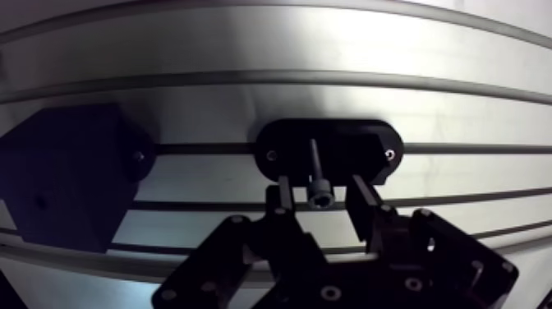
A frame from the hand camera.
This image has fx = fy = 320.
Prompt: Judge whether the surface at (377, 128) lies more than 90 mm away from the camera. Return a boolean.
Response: True

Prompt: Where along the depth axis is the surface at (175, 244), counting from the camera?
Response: Looks like 26 cm.

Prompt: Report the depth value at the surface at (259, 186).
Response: 23 cm or so.

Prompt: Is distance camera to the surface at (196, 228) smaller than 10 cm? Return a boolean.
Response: False

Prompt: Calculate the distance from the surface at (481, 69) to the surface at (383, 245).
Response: Approximately 17 cm.

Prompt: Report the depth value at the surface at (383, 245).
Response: Looks like 10 cm.

